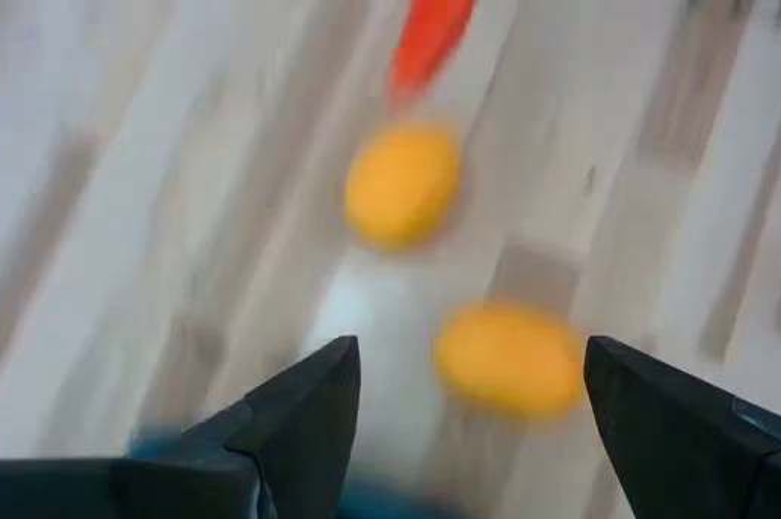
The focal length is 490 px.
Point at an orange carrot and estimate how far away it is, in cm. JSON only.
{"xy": [431, 50], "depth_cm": 30.2}
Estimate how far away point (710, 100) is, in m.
0.29
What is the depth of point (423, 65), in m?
0.30
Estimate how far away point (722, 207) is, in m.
0.28
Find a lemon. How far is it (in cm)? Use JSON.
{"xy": [404, 171], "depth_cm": 24.5}
